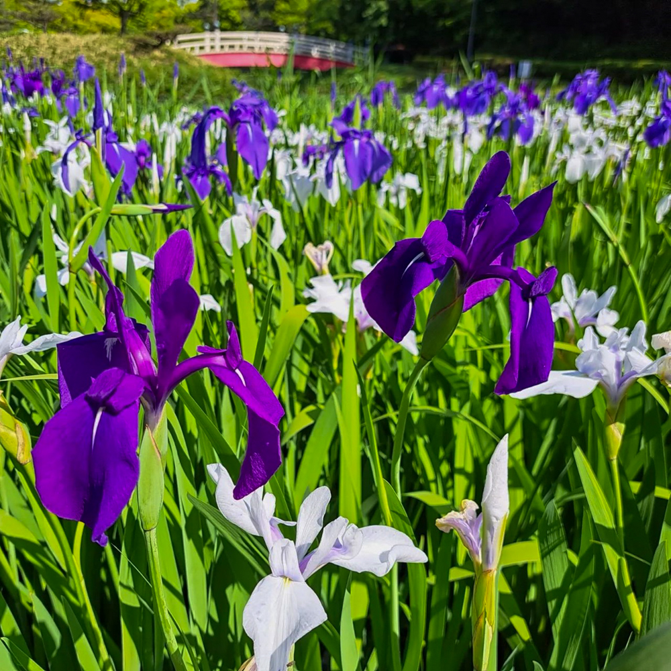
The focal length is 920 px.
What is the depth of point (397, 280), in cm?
47.8
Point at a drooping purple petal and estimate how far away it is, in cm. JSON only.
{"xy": [255, 405], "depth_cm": 40.3}
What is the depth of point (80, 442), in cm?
38.1
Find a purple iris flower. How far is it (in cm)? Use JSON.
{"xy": [131, 380], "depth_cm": 39.3}
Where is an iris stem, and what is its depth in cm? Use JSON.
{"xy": [623, 564], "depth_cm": 54.7}
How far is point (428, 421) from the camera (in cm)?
79.2
